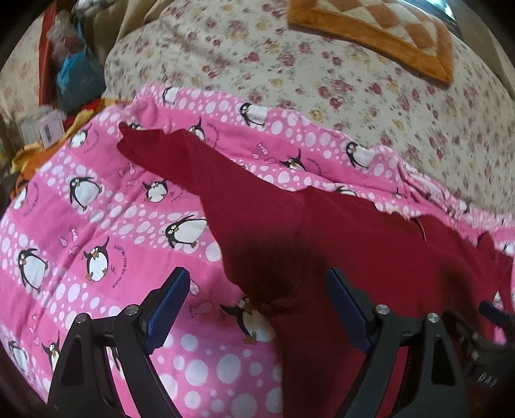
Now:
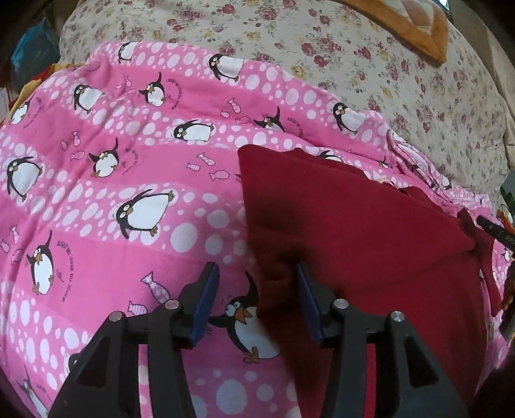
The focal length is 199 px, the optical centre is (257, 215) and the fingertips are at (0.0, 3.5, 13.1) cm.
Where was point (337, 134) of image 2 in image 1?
[351, 170]
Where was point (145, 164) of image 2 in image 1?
[189, 195]
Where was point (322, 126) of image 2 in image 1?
[338, 164]
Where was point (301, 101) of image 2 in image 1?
[318, 143]
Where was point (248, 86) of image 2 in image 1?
[274, 131]
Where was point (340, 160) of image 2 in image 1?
[354, 194]
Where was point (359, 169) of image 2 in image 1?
[371, 202]
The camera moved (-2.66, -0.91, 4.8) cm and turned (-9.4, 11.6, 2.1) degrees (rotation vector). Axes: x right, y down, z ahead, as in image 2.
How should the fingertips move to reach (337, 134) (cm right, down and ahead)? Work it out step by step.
In image 1: (351, 170)
Lens distortion: noticeable, but triangulation still works here
Corrected for the turn = (351, 170) rotated by (9.4, -11.6, -2.1) degrees = (307, 136)
Parallax in x = 307 - 337 = -30 px
Pixels from centre = 307 - 257 = 50 px
Depth = (focal length * move right - pixels from centre * move ahead) / parallax = (199 * (-2.66) - 50 * 4.8) / (-30) = (-529.34 - 240) / (-30) = -769.34 / (-30) = 25.6 cm
Right of the camera ~ 11.7 cm
Down from the camera ~ -11.9 cm
Offset = (right, down, depth) - fingertips = (11.7, -11.9, 25.6) - (0.0, 3.5, 13.1) = (11.7, -15.4, 12.5) cm
Is that point where the fingertips would close? no
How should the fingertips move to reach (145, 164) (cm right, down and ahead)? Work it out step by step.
In image 1: (189, 195)
Lens distortion: too large to triangulate
Estimated depth ~ 18.0 cm
Right of the camera ~ -11.8 cm
Down from the camera ~ -5.4 cm
Offset = (right, down, depth) - fingertips = (-11.8, -5.4, 18.0) - (0.0, 3.5, 13.1) = (-11.8, -8.9, 4.9) cm
Is that point where the fingertips would close? no
